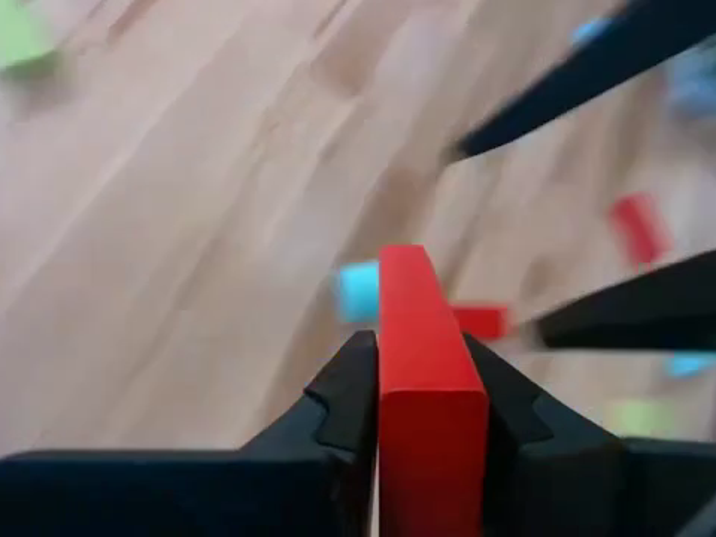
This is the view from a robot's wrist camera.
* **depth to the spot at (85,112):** 11 in
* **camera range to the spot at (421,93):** 15 in
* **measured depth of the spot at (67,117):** 10 in
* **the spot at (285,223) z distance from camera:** 12 in
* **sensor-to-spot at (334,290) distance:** 12 in
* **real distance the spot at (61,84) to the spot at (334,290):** 8 in
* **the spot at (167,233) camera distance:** 11 in
